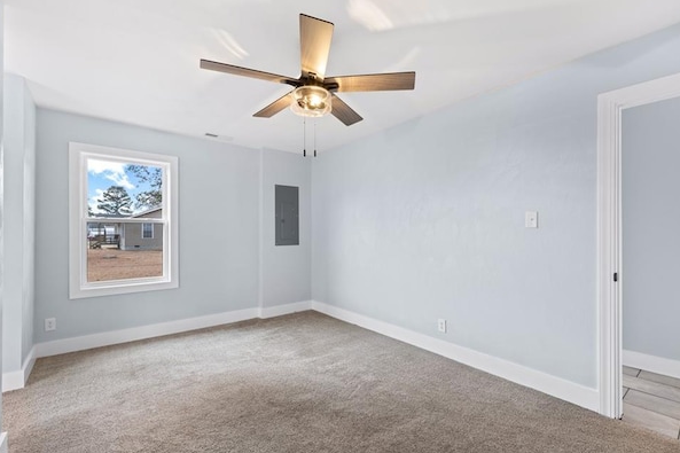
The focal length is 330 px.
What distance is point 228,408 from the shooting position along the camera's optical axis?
236 cm

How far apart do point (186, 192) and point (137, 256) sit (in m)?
0.96

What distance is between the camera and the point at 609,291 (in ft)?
7.42

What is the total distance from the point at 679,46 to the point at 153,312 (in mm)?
5185

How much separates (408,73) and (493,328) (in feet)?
7.44

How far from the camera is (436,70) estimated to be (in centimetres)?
262

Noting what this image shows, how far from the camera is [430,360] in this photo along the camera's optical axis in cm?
322

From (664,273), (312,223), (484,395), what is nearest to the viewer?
(484,395)

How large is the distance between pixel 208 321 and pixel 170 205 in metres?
1.57

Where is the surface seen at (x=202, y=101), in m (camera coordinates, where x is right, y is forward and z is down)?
(-1.30, 3.20, -1.18)

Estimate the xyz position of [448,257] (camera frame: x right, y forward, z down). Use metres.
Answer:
(1.09, 3.34, 0.31)

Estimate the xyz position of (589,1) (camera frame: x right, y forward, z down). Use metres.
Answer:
(1.37, 1.85, -1.23)

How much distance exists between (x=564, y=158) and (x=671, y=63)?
2.47 ft

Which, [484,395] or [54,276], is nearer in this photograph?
[484,395]

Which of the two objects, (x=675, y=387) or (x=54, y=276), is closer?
(x=675, y=387)

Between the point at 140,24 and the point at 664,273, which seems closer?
the point at 140,24

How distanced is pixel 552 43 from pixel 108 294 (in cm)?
466

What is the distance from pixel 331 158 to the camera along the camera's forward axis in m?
4.97

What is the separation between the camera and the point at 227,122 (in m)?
3.78

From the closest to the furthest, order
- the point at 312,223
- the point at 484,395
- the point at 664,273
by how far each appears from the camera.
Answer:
the point at 484,395, the point at 664,273, the point at 312,223

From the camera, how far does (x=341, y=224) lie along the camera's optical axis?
15.8 feet

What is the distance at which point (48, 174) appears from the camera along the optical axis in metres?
3.38

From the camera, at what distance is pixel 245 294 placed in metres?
4.74
